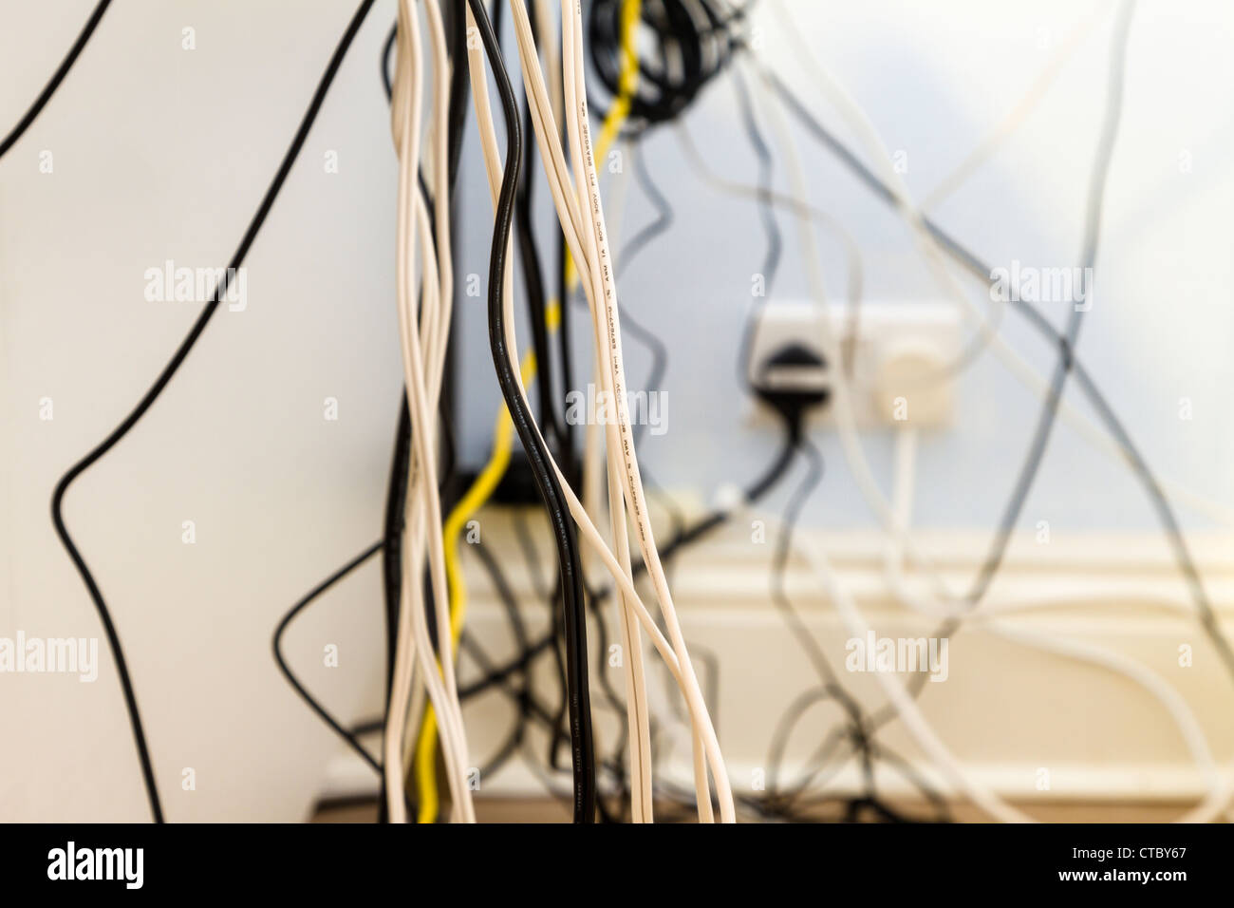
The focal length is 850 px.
The estimated depth of the white wall socket from the camera is 59.8 centimeters.
The range from the camera to pixel [189, 515] is 39.3 centimeters.
The depth of pixel [88, 710] is 34.5 centimeters.
The camera depth at pixel [1180, 220] is 58.1 centimeters.
